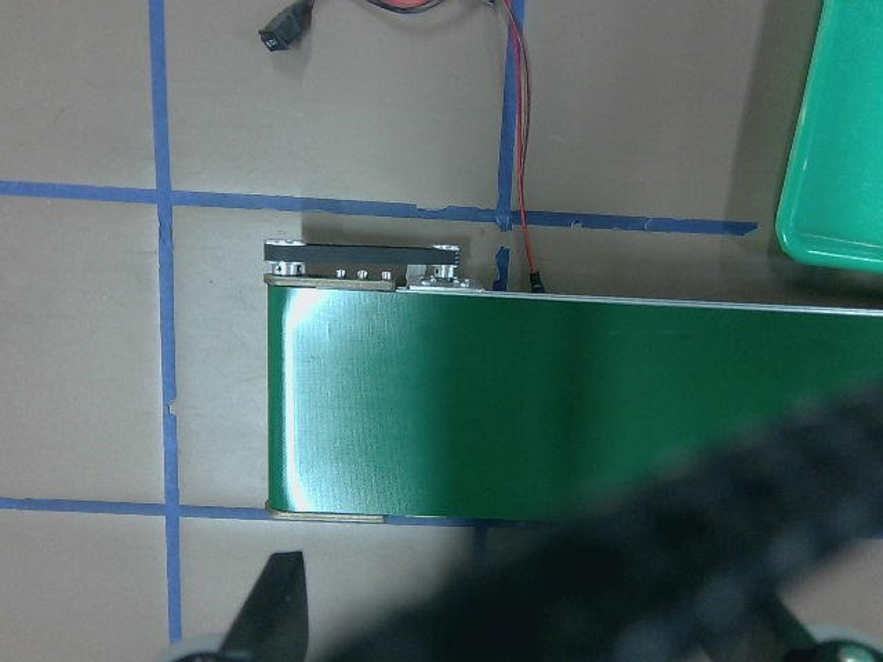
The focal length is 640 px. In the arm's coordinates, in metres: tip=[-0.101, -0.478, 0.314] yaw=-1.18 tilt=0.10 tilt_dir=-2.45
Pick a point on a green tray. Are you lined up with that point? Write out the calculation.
Green tray: pixel (829, 224)
Going straight down, the gripper lands at: (453, 346)
Gap right in the picture: about 0.279 m
Gap up in the picture: about 0.072 m
Picture right, in the arm's axes = (cos(yaw), sin(yaw)) = (cos(-1.18), sin(-1.18)) = (0.381, -0.925)
Picture up, in the arm's axes = (-sin(yaw), cos(yaw)) = (0.925, 0.381)
Move = gap right * picture right + gap up * picture up = 0.279 * (0.381, -0.925) + 0.072 * (0.925, 0.381) = (0.173, -0.231) m
New position = tip + move = (-0.101, -0.478) + (0.173, -0.231) = (0.072, -0.709) m
Length of the move = sqrt(0.173^2 + (-0.231)^2) = 0.289 m
Lined up (within 0.02 m)? 0.289 >= 0.02, so no
